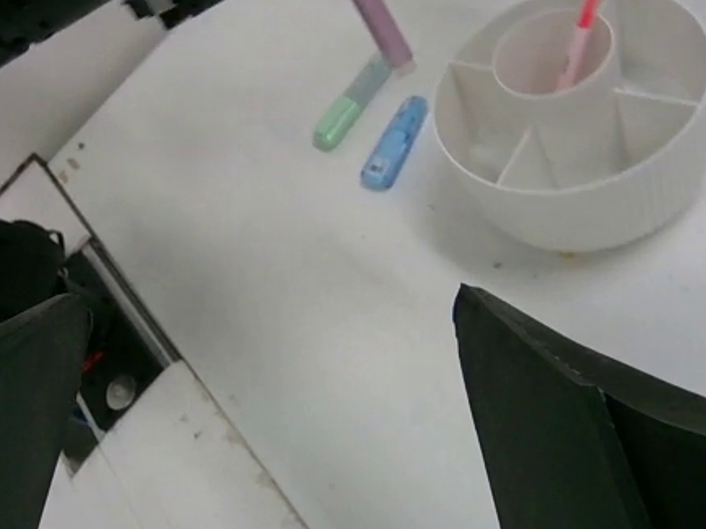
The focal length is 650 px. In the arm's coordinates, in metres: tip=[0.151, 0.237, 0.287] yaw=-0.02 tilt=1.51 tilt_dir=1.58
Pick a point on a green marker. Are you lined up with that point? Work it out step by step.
Green marker: pixel (352, 106)
Where the gripper would land if lowered straight down: (531, 516)
Error right in the image ≈ -0.072 m
Error up in the image ≈ 0.327 m
Image right, in the arm's axes = (cos(yaw), sin(yaw)) = (cos(-0.02), sin(-0.02)) = (1.000, -0.020)
Image up, in the arm's axes = (-sin(yaw), cos(yaw)) = (0.020, 1.000)
Move = error right × image right + error up × image up = -0.072 × (1.000, -0.020) + 0.327 × (0.020, 1.000) = (-0.065, 0.328) m
Target = tip + move = (0.151, 0.237) + (-0.065, 0.328) = (0.086, 0.565) m
Distance to move = √((-0.065)² + 0.328²) = 0.334 m
Lined up (within 0.02 m)? 0.334 ≥ 0.02, so no
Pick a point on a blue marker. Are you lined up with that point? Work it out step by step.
Blue marker: pixel (394, 140)
Where the gripper would land if lowered straight down: (531, 516)
Error right in the image ≈ -0.039 m
Error up in the image ≈ 0.272 m
Image right, in the arm's axes = (cos(yaw), sin(yaw)) = (cos(-0.02), sin(-0.02)) = (1.000, -0.020)
Image up, in the arm's axes = (-sin(yaw), cos(yaw)) = (0.020, 1.000)
Move = error right × image right + error up × image up = -0.039 × (1.000, -0.020) + 0.272 × (0.020, 1.000) = (-0.034, 0.273) m
Target = tip + move = (0.151, 0.237) + (-0.034, 0.273) = (0.117, 0.510) m
Distance to move = √((-0.034)² + 0.273²) = 0.275 m
Lined up (within 0.02 m)? 0.275 ≥ 0.02, so no
